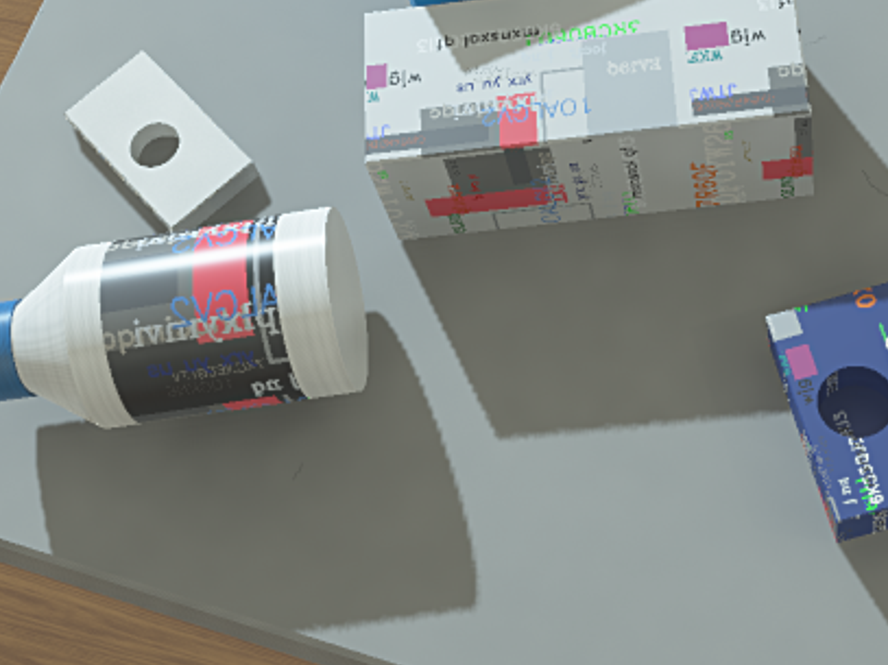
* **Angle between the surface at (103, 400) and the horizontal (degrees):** 70°
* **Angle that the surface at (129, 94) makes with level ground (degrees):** 0°
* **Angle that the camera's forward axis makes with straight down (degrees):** 27°
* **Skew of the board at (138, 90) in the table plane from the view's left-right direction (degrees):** 49°
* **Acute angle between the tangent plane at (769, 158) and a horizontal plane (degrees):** 90°
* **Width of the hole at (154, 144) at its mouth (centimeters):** 1.7 centimeters
